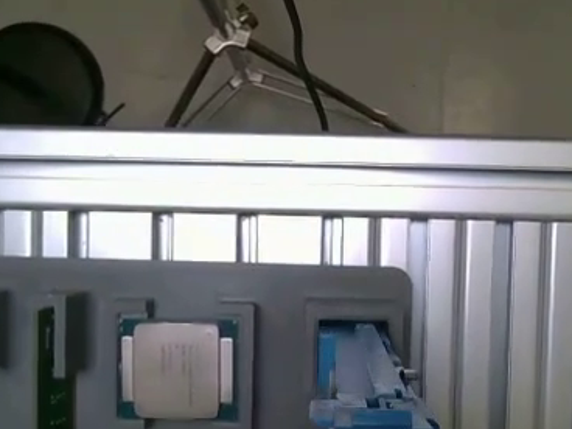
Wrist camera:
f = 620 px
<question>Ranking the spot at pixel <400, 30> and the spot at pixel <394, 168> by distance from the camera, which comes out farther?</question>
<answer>spot at pixel <400, 30></answer>
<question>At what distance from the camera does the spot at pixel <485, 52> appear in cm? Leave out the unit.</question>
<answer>110.4</answer>
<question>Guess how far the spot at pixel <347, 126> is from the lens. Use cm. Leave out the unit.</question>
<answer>108.0</answer>
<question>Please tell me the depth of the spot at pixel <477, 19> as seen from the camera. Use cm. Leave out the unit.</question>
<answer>111.1</answer>
